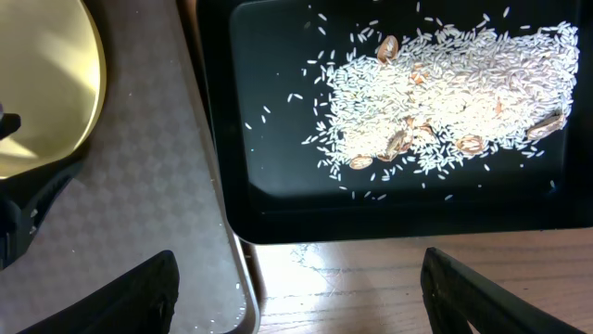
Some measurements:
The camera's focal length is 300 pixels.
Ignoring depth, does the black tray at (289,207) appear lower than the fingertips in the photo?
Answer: No.
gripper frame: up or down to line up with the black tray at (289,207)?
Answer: In the tool frame, the vertical direction toward the black tray at (289,207) is down.
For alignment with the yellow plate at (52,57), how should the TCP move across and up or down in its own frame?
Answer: Correction is 19.6 cm to the left and 5.1 cm up.
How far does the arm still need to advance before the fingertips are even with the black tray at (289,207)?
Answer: That'd be 14.6 cm.
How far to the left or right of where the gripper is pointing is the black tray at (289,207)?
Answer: 0.4 cm to the left, more or less.
